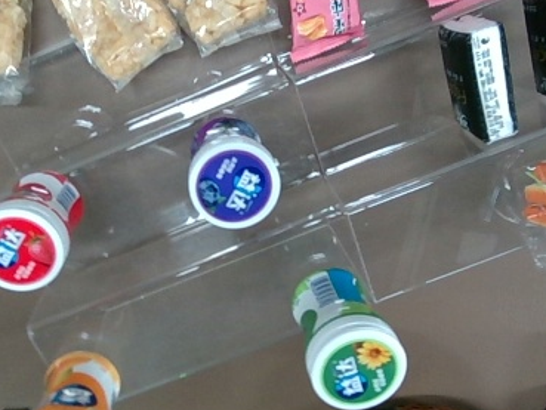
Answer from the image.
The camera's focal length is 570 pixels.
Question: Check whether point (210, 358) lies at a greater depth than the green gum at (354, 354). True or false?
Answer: True.

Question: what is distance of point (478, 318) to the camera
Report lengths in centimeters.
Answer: About 60.2 cm.

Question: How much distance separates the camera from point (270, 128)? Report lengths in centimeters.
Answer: About 50.3 cm from the camera.

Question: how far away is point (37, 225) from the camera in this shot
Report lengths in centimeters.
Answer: About 33.1 cm from the camera.

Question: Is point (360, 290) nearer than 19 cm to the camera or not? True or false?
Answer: False.

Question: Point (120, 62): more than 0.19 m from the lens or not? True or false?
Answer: True.

